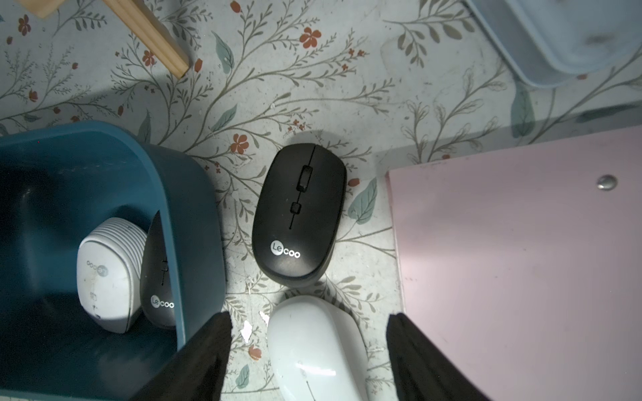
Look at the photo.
Need the farther of the point at [534, 218] and the point at [112, 262] from the camera. The point at [112, 262]
Judging from the image, how far is the point at [534, 218] from the point at [202, 321], in meters? Approx. 0.210 meters
How far do you reckon the point at [403, 281] is from the point at [355, 166], in meters? Approx. 0.082 meters
What's the range from the camera to the point at [566, 219], in meters? Approx. 0.128 meters
